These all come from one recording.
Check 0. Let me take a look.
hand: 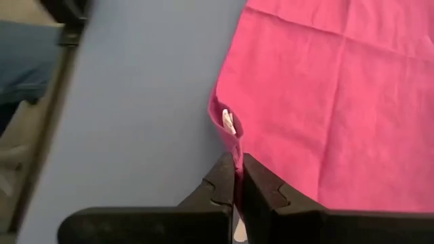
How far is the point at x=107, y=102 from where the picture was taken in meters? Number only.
0.195
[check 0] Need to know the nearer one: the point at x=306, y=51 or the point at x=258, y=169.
point at x=258, y=169
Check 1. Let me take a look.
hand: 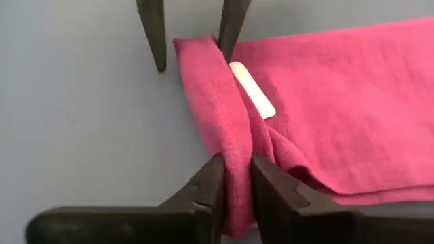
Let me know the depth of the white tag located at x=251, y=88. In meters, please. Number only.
0.139
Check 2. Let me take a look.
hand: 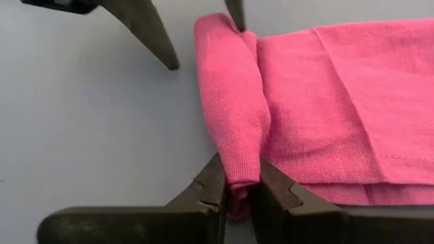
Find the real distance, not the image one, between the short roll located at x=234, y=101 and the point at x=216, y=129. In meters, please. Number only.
0.014
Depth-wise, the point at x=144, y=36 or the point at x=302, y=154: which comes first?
point at x=302, y=154
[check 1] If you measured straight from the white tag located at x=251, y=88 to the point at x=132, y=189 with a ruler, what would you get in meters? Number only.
0.091
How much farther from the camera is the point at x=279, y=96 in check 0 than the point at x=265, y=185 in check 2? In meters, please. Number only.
0.130
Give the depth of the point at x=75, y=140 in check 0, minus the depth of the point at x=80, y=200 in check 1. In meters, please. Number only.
0.064
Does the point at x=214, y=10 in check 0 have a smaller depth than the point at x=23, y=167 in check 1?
no
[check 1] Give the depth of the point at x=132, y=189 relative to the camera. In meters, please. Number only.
0.120
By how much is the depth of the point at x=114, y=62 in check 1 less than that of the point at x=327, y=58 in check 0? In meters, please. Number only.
0.068
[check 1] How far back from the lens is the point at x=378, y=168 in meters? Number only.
0.118
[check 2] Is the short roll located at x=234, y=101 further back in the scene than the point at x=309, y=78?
no
